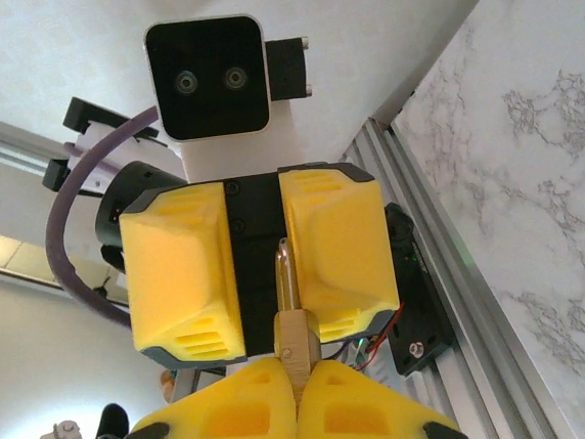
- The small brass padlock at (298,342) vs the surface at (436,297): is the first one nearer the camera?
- Yep.
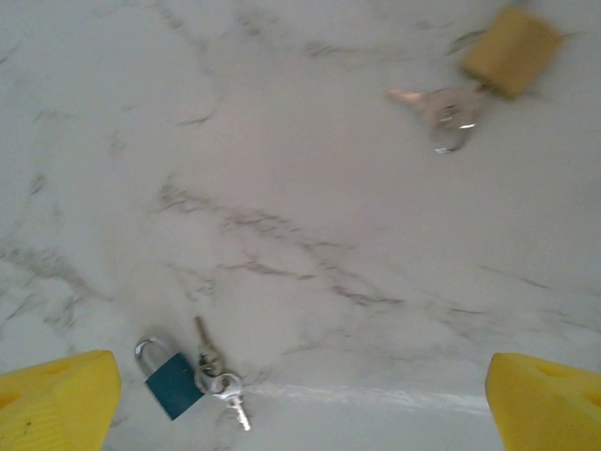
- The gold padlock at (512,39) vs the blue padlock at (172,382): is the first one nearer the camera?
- Yep.
